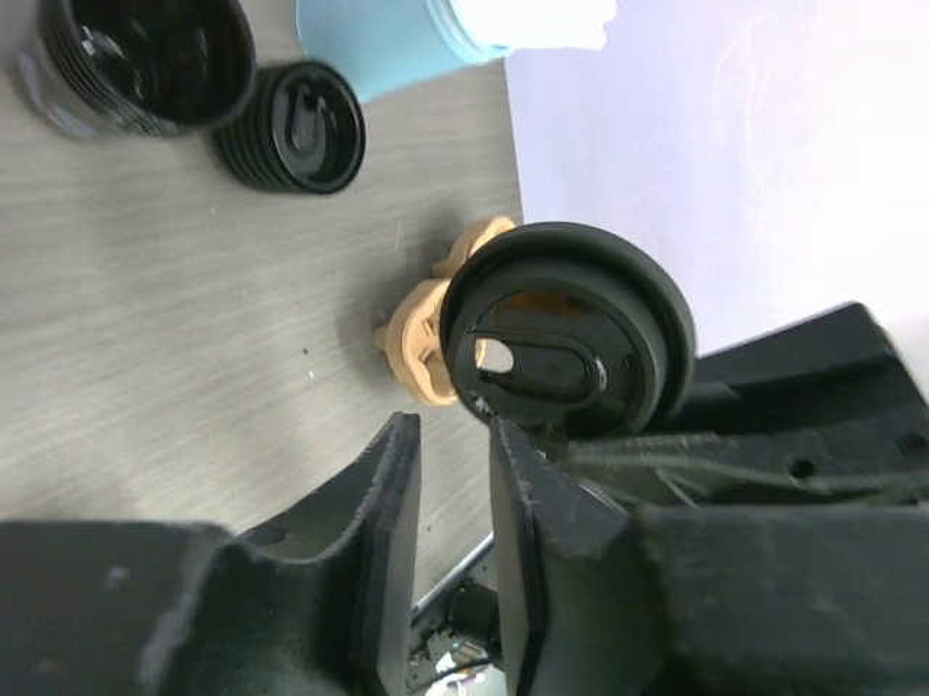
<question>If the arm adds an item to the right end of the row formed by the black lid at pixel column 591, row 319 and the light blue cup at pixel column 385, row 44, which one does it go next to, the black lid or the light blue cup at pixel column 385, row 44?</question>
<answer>the black lid</answer>
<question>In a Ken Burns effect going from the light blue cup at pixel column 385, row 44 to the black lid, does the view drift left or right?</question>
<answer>right</answer>
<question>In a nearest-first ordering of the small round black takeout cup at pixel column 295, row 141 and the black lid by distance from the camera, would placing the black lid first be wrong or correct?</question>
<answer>correct</answer>
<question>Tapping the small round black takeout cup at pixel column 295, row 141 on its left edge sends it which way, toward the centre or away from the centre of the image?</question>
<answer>toward the centre</answer>
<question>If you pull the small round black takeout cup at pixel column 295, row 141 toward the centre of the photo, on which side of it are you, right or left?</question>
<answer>right</answer>
